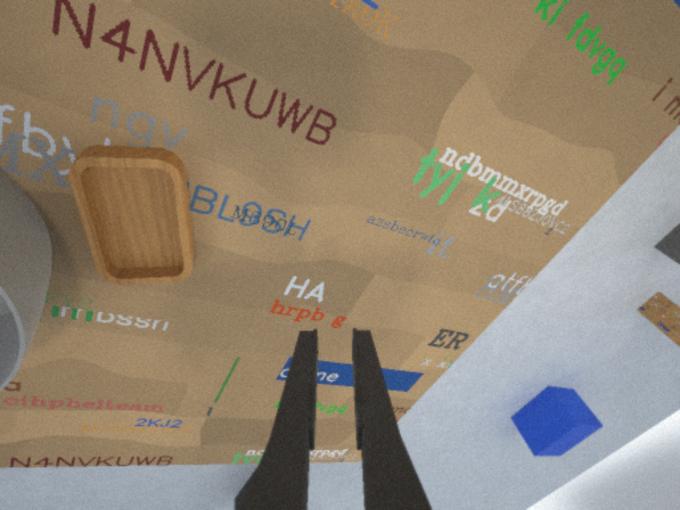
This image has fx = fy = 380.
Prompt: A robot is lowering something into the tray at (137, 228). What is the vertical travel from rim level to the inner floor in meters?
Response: 0.008

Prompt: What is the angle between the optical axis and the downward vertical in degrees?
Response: 41

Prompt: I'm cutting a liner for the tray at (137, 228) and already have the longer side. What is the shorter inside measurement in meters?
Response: 0.036

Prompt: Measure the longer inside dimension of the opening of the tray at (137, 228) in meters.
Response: 0.061

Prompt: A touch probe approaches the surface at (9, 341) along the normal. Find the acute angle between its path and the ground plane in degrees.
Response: 7

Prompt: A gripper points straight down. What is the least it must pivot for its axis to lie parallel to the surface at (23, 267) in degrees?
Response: 4

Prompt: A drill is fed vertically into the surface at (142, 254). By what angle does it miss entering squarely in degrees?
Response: 0

